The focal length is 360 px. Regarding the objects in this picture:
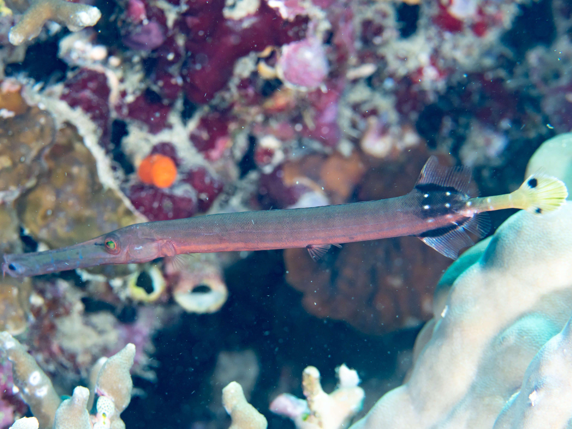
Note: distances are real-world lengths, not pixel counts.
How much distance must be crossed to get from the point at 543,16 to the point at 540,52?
1.28 ft

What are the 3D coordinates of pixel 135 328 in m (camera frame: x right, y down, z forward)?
(-1.90, 1.44, 4.53)

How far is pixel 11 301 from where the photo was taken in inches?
150

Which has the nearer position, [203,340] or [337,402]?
[337,402]

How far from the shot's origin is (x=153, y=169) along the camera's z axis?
4219mm

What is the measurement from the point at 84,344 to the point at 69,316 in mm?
399

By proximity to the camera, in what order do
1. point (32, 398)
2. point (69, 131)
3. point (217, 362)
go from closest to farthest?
point (32, 398)
point (69, 131)
point (217, 362)

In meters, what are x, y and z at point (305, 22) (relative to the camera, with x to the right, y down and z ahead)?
(0.21, -2.06, 3.86)

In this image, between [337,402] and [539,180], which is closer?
[539,180]

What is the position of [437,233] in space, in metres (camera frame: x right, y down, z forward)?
(1.31, 0.17, 3.11)

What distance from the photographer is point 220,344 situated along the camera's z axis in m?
4.71

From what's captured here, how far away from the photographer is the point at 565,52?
165 inches

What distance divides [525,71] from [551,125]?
73cm

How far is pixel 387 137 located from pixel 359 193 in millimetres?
781

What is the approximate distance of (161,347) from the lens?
15.2 ft

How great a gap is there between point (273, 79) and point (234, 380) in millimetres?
3820

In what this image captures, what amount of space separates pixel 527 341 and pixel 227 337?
336 cm

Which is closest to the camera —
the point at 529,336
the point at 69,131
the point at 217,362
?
the point at 529,336

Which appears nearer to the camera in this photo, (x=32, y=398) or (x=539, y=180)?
(x=539, y=180)

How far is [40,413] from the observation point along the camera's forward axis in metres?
3.39

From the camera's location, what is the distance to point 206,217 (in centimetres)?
317

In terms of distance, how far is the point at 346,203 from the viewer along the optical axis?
119 inches

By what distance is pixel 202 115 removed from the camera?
4.25 meters
